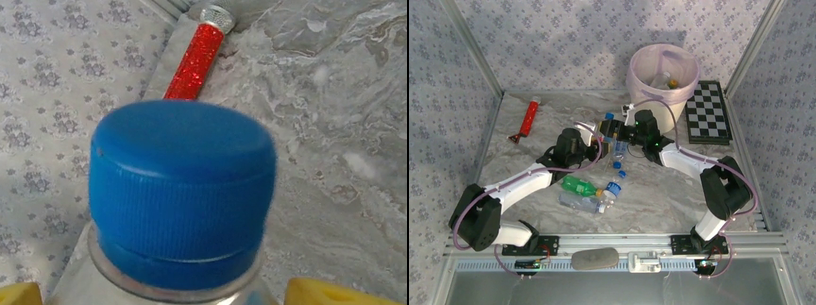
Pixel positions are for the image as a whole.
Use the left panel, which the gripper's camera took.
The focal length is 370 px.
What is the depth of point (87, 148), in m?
0.682
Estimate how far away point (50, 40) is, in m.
0.627
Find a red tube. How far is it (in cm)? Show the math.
Pixel: (194, 63)
Opposite edges: (186, 49), (212, 61)
Size in pixels = √((212 − 186)² + (61 − 49)²) = 29 px
Physical size ≈ 4.0 cm
Distance from the camera = focal length × physical size / size in pixels = 370 × 4.0 / 29 = 51.0 cm
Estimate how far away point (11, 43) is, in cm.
59.6
